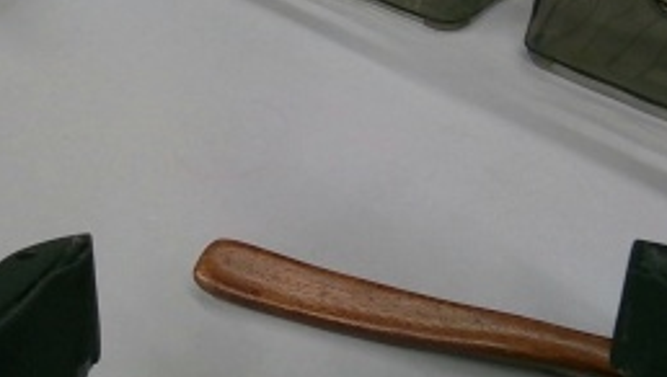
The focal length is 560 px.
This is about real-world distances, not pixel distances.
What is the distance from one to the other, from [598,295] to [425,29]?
0.125 m

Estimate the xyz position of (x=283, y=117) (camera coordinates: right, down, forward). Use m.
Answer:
(-0.018, -0.024, 0.194)

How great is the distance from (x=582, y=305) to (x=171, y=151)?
0.130m

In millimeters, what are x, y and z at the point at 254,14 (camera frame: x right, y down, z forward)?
(-34, -74, 240)

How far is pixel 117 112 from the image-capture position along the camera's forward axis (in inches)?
7.90

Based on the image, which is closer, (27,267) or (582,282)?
(27,267)

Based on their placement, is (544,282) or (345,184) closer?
(544,282)

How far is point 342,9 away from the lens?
0.239 metres

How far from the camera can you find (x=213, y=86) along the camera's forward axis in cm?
20.8

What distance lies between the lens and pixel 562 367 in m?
0.125

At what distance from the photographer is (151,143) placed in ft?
0.619

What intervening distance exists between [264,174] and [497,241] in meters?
0.072

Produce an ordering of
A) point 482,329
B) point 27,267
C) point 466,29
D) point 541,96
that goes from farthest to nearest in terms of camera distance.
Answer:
point 466,29
point 541,96
point 482,329
point 27,267

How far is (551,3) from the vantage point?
190mm

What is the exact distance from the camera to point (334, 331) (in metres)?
0.138

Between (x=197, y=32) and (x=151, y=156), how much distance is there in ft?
0.242

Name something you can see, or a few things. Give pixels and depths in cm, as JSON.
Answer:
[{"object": "brown wooden spoon handle", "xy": [396, 305], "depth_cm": 13.5}]

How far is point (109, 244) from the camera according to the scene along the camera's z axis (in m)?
0.159
